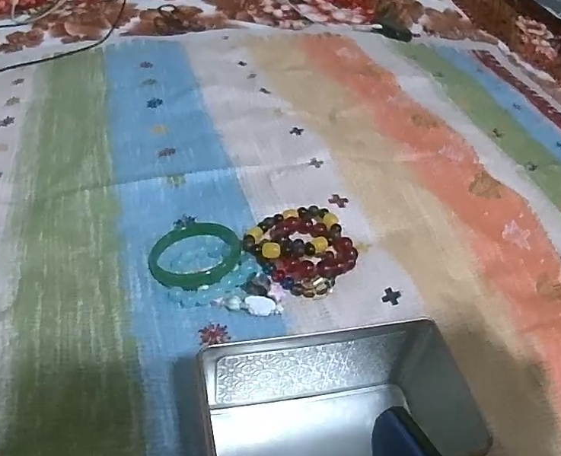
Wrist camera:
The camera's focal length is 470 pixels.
* **point (441, 94) z-depth:** 687 mm.
* **point (42, 99) z-depth:** 545 mm.
* **point (151, 1) z-depth:** 830 mm.
* **point (55, 366) z-depth:** 272 mm.
* **point (428, 27) z-depth:** 926 mm.
* **point (408, 170) z-depth:** 495 mm.
* **camera-to-point (266, 449) distance:** 254 mm.
* **real distance point (55, 366) to point (408, 170):** 395 mm.
